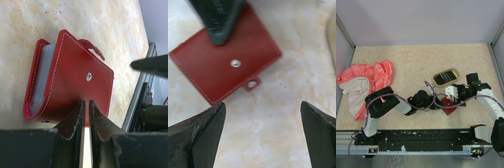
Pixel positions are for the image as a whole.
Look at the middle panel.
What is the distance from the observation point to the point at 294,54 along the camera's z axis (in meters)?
0.210

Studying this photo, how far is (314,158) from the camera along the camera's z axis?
0.105m

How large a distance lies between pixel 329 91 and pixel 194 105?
202 mm

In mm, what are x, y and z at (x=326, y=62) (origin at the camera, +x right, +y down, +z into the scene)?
(114, -33, 221)

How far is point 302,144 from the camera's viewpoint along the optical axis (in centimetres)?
24.8

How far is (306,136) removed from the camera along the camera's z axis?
4.88 inches

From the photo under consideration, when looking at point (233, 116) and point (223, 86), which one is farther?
point (233, 116)

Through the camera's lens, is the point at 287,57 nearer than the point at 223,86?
No

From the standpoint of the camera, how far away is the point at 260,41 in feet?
0.566

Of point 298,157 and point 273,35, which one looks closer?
point 273,35

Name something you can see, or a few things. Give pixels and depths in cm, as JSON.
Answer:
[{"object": "red card holder", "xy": [224, 67], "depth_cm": 17.1}]

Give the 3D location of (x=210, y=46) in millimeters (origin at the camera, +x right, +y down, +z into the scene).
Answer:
(-43, -39, 166)

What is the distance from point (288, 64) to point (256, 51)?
0.061 metres

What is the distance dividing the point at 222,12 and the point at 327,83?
0.183 m

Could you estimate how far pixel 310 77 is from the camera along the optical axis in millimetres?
222

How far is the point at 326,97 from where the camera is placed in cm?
23.5

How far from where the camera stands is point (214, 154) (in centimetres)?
12.2

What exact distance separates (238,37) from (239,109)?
0.099 metres
